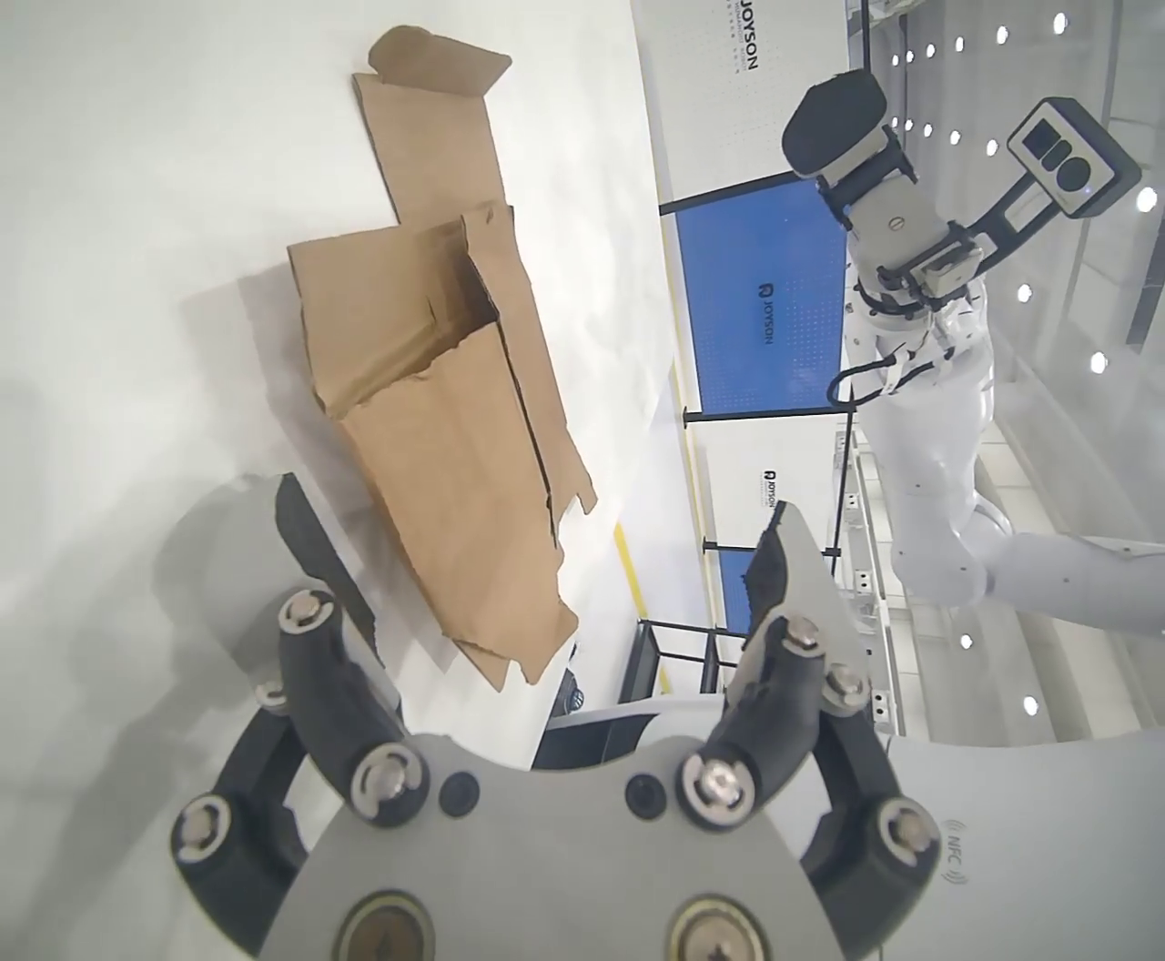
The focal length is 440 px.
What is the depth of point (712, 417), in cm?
342.2
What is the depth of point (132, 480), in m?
0.084
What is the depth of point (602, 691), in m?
2.016
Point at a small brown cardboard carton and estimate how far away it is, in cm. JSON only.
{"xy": [426, 345], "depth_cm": 14.6}
